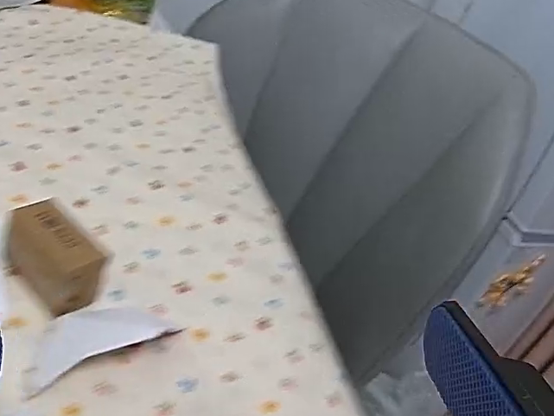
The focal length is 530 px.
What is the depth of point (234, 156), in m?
0.429
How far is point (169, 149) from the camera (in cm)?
39.9
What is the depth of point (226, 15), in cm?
69.8
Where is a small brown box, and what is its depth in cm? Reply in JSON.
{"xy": [59, 260], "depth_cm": 21.7}
